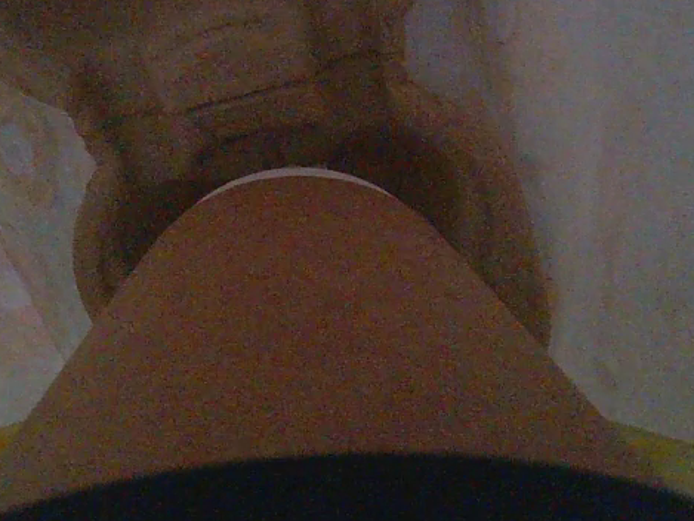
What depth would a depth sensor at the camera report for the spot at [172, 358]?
6.1 cm

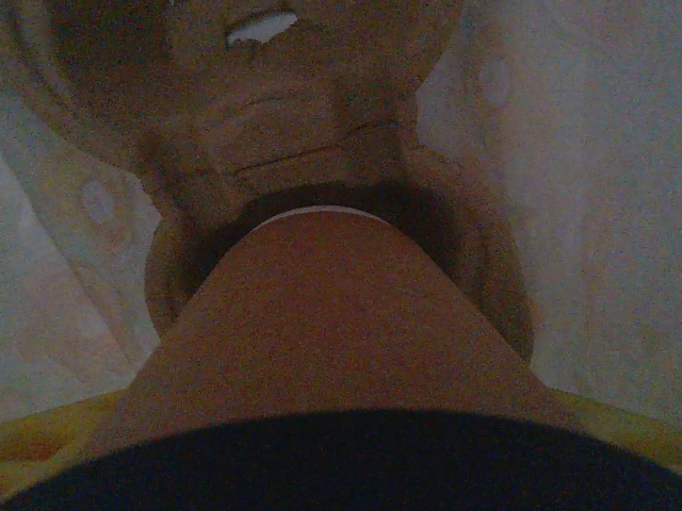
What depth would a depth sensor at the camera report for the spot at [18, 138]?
14.2 cm

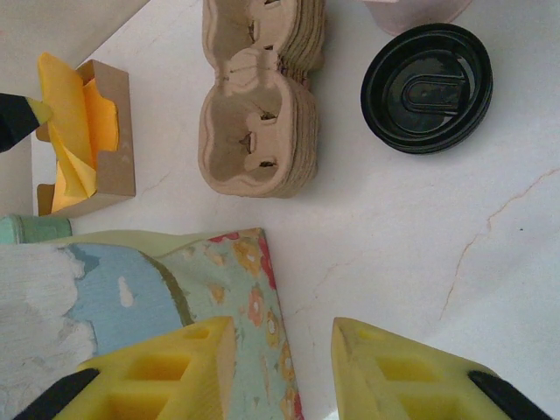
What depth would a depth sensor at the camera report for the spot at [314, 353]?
33.5 cm

